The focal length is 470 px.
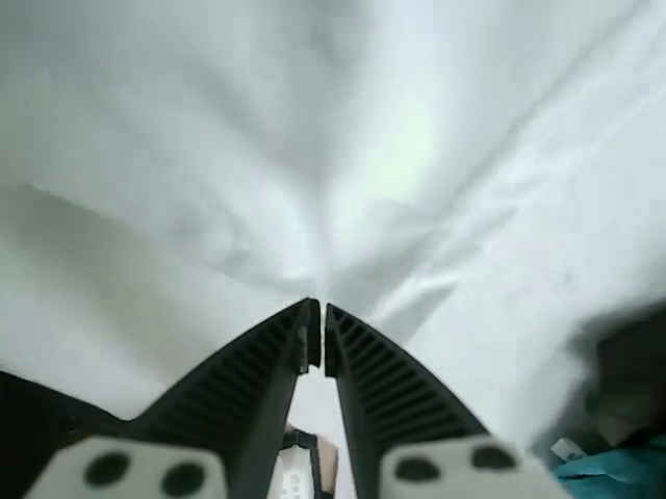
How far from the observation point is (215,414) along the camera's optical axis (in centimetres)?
9.0

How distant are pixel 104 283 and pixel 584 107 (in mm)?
204

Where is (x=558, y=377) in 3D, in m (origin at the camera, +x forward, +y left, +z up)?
(0.217, -0.099, -0.059)

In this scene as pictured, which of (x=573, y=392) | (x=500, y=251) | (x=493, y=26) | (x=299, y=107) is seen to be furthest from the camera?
(x=573, y=392)

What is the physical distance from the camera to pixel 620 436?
189mm

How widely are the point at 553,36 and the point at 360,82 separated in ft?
0.19

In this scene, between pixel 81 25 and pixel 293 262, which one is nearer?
pixel 81 25

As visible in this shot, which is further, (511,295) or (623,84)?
(511,295)

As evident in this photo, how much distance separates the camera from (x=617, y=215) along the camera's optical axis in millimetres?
168

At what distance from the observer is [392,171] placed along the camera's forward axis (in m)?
0.17

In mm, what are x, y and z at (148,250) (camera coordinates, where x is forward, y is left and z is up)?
(200, 83, 0)

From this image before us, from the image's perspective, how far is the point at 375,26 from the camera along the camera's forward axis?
5.52 inches

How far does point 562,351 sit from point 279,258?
0.429 ft

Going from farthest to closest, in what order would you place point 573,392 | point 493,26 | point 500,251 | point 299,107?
1. point 573,392
2. point 500,251
3. point 299,107
4. point 493,26

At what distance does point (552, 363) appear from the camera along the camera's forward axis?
0.698ft

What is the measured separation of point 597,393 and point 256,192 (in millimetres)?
160

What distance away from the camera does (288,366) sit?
11.5 cm

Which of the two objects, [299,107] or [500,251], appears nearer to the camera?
[299,107]

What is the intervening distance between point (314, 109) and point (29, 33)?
0.315 feet

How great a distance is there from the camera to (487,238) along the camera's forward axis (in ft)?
0.59

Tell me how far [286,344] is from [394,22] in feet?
0.32

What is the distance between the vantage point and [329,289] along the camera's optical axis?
202mm

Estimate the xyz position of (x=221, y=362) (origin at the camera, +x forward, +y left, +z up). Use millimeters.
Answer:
(106, 28, -25)
